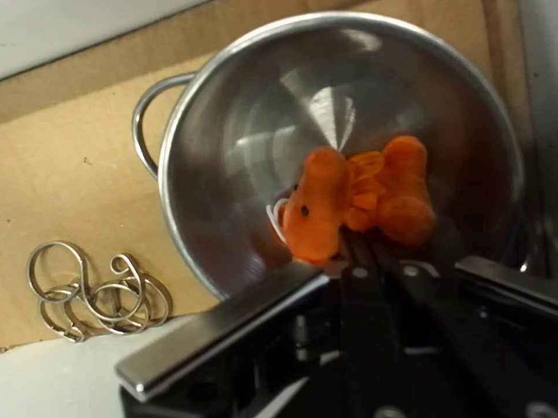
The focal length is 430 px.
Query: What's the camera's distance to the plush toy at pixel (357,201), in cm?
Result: ~15.8 cm
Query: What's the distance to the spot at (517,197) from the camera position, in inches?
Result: ~5.7 in
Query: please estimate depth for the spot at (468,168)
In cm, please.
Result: ~16.0 cm
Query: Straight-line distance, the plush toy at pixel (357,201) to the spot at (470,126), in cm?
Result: ~4.9 cm
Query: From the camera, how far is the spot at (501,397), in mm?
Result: ~76 mm
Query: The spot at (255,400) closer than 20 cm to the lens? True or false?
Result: True
